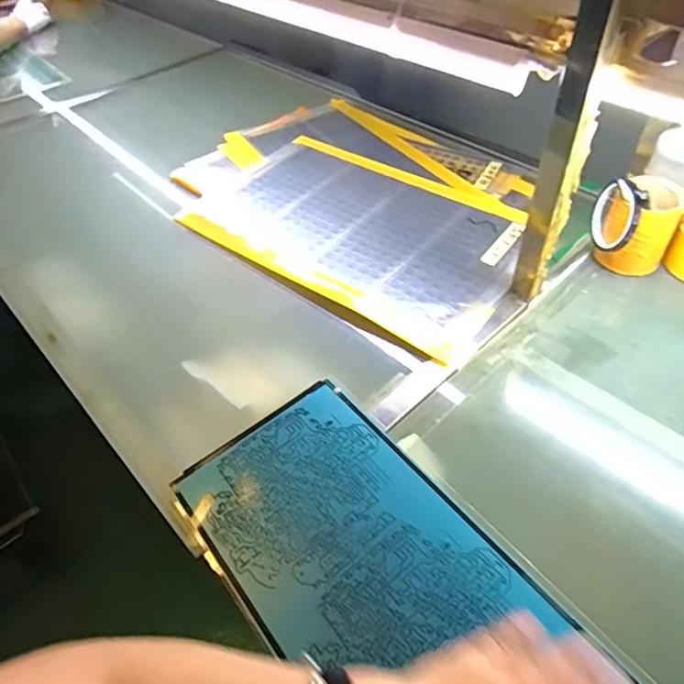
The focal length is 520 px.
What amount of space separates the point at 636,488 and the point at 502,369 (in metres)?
0.181

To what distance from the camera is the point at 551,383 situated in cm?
59.0

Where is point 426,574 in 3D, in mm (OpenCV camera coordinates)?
(75, 207, 461)

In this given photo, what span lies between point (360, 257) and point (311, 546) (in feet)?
1.344

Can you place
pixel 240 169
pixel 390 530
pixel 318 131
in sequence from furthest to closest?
pixel 318 131 > pixel 240 169 > pixel 390 530

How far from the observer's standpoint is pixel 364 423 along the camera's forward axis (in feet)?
1.859

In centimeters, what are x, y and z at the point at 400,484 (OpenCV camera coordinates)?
(5.8, 14.2, 51.7)

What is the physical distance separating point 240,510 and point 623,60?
21.81 inches

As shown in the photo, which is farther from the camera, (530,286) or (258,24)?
(258,24)

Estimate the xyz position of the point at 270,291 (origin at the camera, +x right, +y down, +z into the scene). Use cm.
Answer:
(-9.7, -7.0, 71.1)

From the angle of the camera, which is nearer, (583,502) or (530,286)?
(583,502)

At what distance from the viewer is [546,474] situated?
0.524m

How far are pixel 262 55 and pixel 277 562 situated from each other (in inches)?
47.63

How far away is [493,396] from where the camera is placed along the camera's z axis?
1.931 feet

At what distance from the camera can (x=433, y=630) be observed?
433 mm

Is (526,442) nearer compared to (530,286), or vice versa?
(526,442)

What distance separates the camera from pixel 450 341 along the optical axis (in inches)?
24.63

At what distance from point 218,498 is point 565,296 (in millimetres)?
498

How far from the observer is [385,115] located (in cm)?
102.1

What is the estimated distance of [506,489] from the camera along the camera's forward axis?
521 millimetres

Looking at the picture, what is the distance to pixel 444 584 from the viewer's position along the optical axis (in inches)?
17.93

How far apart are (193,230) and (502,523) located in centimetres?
61.3

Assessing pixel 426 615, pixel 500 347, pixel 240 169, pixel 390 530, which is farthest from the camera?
pixel 240 169
